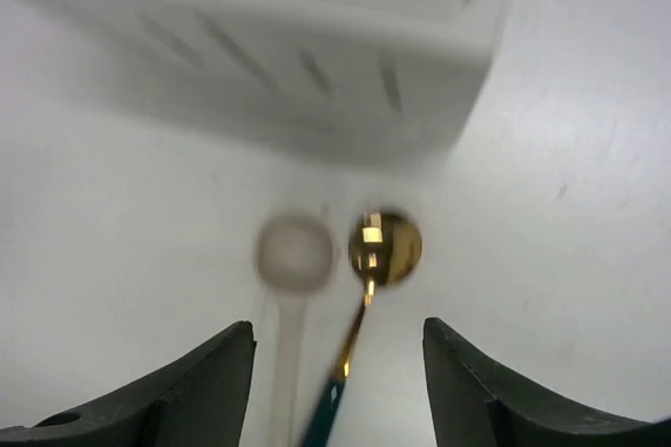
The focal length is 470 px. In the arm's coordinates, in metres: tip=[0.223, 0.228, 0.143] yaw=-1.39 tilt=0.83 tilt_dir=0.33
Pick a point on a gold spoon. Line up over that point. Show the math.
Gold spoon: at (384, 239)
Spot straight below the gripper: (381, 290)
Offset right in the picture ≈ 0.003 m
Offset up in the picture ≈ 0.029 m
Picture right, in the arm's axes = (cos(yaw), sin(yaw)) = (cos(-1.39), sin(-1.39)) = (0.180, -0.984)
Picture up, in the arm's axes = (-sin(yaw), cos(yaw)) = (0.984, 0.180)
Move = offset right · picture right + offset up · picture up = 0.003 · (0.180, -0.984) + 0.029 · (0.984, 0.180) = (0.029, 0.002) m
Goal = tip + move = (0.223, 0.228) + (0.029, 0.002) = (0.252, 0.230) m
Length of the move = √(0.029² + 0.002²) = 0.029 m
Already lined up (within 0.02 m)? 0.029 ≥ 0.02, so no
